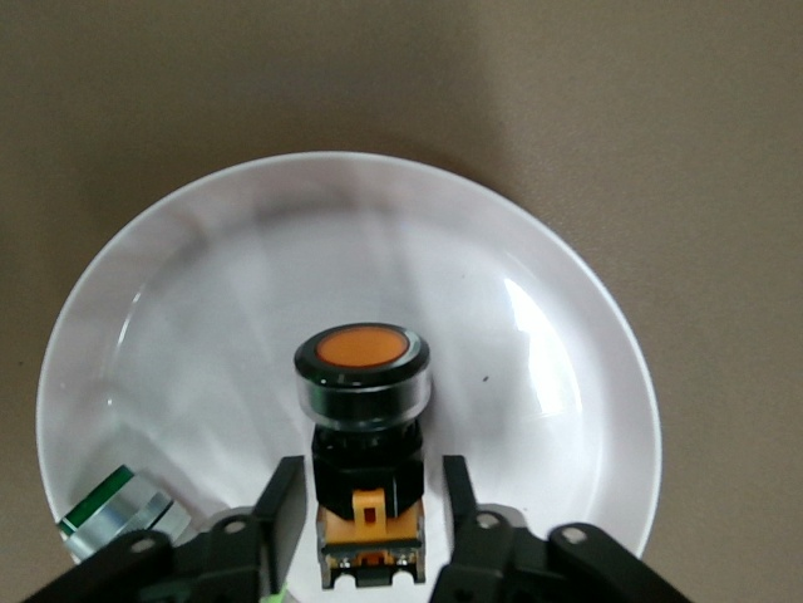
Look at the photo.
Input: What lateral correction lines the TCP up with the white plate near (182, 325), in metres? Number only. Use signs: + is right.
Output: -0.058
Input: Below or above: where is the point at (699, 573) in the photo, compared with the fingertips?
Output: below
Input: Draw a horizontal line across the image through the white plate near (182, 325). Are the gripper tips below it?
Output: yes
